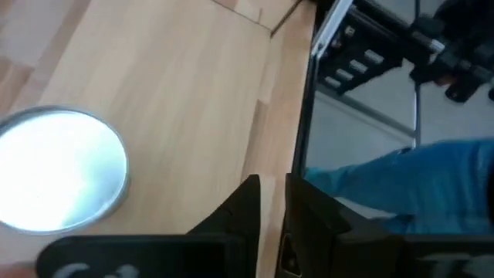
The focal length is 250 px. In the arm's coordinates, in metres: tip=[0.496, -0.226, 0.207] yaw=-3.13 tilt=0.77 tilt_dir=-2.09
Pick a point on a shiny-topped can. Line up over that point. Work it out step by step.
Shiny-topped can: at (64, 161)
Where the gripper would land: (190, 203)
Offset right in the picture ≈ -0.089 m
Offset up in the picture ≈ 0.015 m
Picture right, in the arm's axes = (cos(yaw), sin(yaw)) = (cos(-3.13), sin(-3.13)) = (-1.000, -0.012)
Picture up, in the arm's axes = (-sin(yaw), cos(yaw)) = (0.012, -1.000)
Move = offset right · picture right + offset up · picture up = -0.089 · (-1.000, -0.012) + 0.015 · (0.012, -1.000) = (0.089, -0.014) m
Target = tip + move = (0.496, -0.226) + (0.089, -0.014) = (0.585, -0.240) m
Distance to move = √(0.089² + (-0.014)²) = 0.090 m
Already lined up (within 0.02 m)? 0.090 ≥ 0.02, so no
